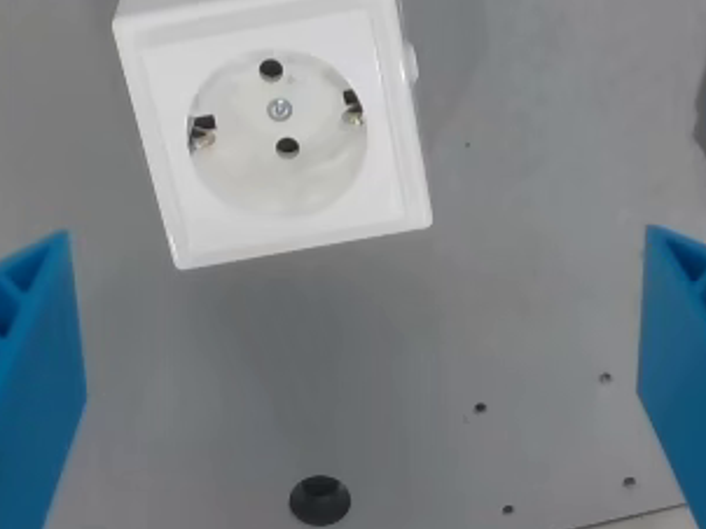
Query: Next, the distance between the white socket cube at (277, 104) and the surface at (223, 225). [m] Round it. Reply in plain English.
Result: Estimated: 0.03 m.
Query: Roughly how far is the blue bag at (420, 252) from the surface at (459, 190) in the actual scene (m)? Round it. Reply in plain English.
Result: I don't see the blue bag anywhere in the frame.
Query: Let me know the depth of the surface at (569, 22). [m] Round it. Reply in plain English.
Result: Somewhere near 0.35 m.
